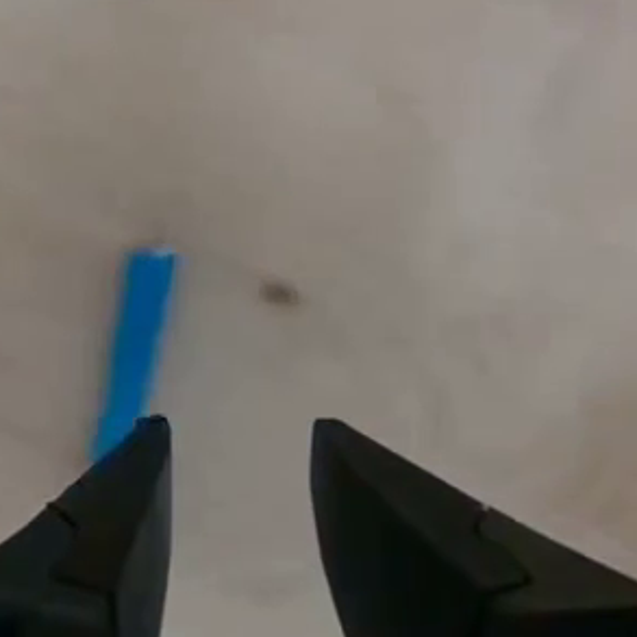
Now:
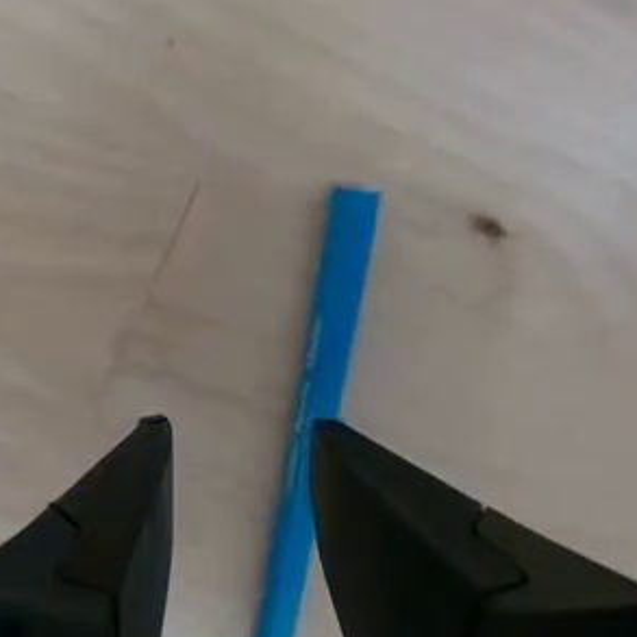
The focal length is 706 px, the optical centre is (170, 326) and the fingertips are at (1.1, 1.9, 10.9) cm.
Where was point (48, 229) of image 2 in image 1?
out of view
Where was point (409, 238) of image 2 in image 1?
[204, 300]
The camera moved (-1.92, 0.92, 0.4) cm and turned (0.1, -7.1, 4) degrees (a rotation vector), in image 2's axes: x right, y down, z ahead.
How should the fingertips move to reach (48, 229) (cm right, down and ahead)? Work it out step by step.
In image 1: out of view, so can't triangulate
Depth by eye ≈ 12.0 cm
Right of the camera = (x - centre x) · depth / focal length = (48 - 170) · 12.0 / 706 = -2.1 cm
Down from the camera = (y - centre y) · depth / focal length = (229 - 326) · 12.0 / 706 = -1.6 cm
Offset = (right, down, depth) - fingertips = (-2.1, -1.6, 12.0) - (1.1, 1.9, 10.9) = (-3.2, -3.5, 1.1) cm
If I closed now, would that point be between the fingertips? no
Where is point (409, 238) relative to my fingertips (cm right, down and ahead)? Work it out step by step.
In image 1: (204, 300)
Lens distortion: small
Corrected for the turn = (204, 300) rotated by (-0.1, 7.1, -4) degrees = (291, 295)
Disparity in x = 291 - 409 = -118 px
Pixels from centre = 291 - 170 = 121 px
Depth = (focal length · move right - pixels from centre · move ahead) / disparity = (706 · (-1.92) - 121 · 0.4) / (-118) = (-1355.52 - 48.4) / (-118) = -1403.92 / (-118) = 11.9 cm
Right of the camera = (x - centre x) · depth / focal length = (409 - 170) · 11.9 / 706 = 4.0 cm
Down from the camera = (y - centre y) · depth / focal length = (238 - 326) · 11.9 / 706 = -1.5 cm
Offset = (right, down, depth) - fingertips = (4.0, -1.5, 11.9) - (1.1, 1.9, 10.9) = (2.9, -3.4, 1.0) cm
If I closed now, would that point be between the fingertips? no
